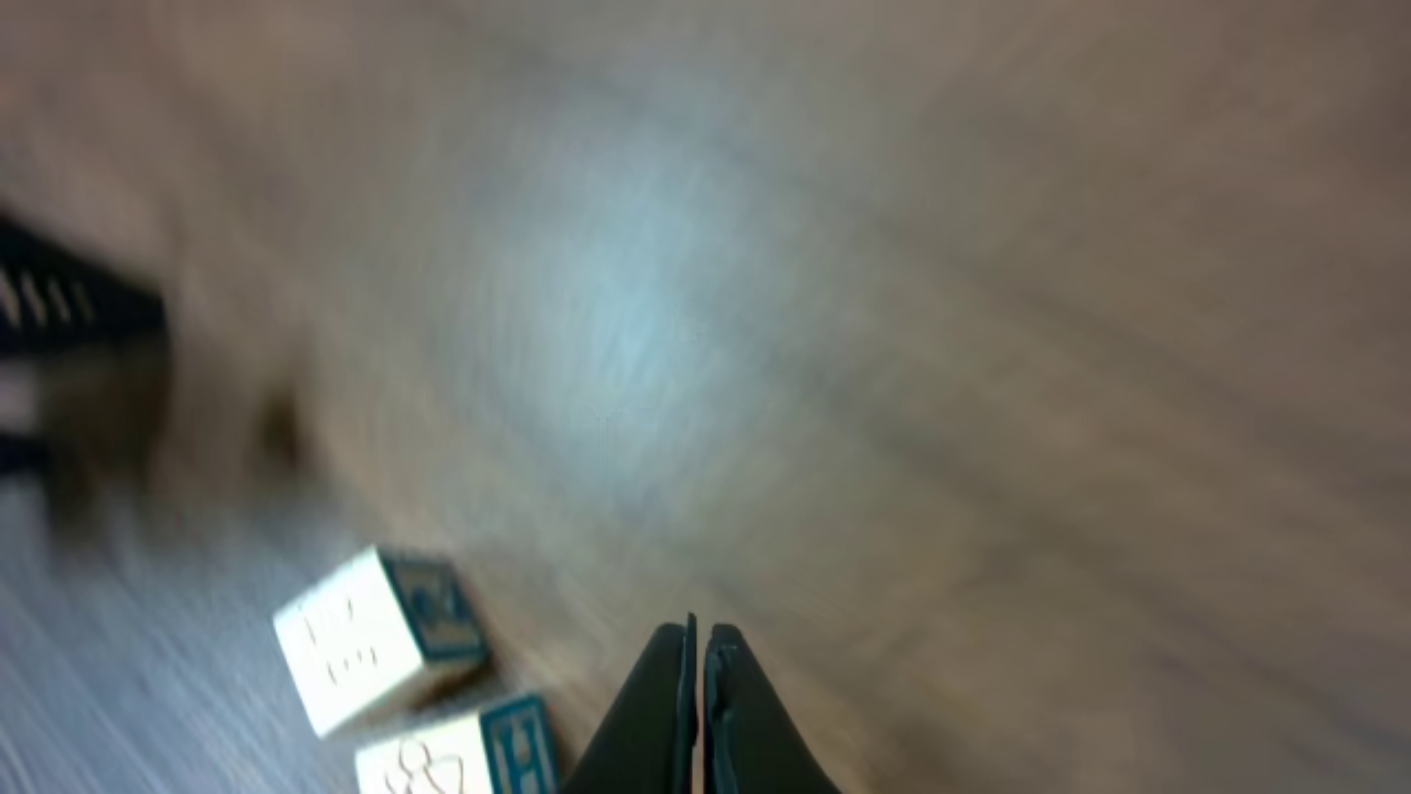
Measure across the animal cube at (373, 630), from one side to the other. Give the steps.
Real size ≈ 3.4 cm
Edge pixels: (343, 566), (406, 699)
Size in the image = √((406 - 343)² + (699 - 566)²) = 147 px
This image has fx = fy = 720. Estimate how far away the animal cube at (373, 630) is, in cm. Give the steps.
Depth = focal length × real size / size in the image = 720 × 3.4 / 147 = 16.7 cm
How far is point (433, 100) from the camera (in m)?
0.233
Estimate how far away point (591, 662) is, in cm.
17.5
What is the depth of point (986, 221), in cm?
18.1
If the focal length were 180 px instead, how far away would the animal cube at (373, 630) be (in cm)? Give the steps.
Depth = focal length × real size / size in the image = 180 × 3.4 / 147 = 4.2 cm
